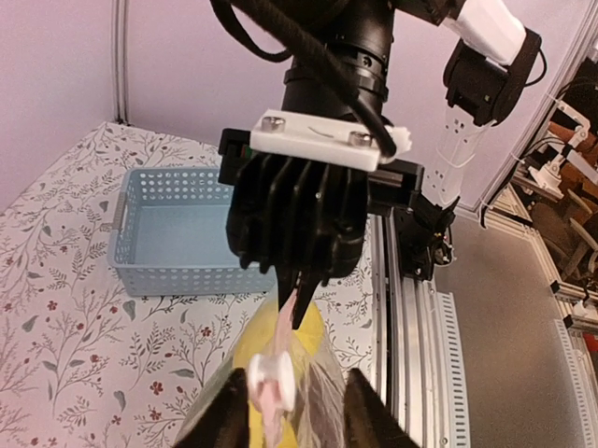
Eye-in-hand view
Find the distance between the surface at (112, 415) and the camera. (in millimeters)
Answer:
287 millimeters.
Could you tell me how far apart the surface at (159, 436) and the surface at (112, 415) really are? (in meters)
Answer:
0.062 meters.
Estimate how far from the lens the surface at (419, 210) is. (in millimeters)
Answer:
565 millimeters.
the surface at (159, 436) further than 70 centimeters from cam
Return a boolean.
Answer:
False
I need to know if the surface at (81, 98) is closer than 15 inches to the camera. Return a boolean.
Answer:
False
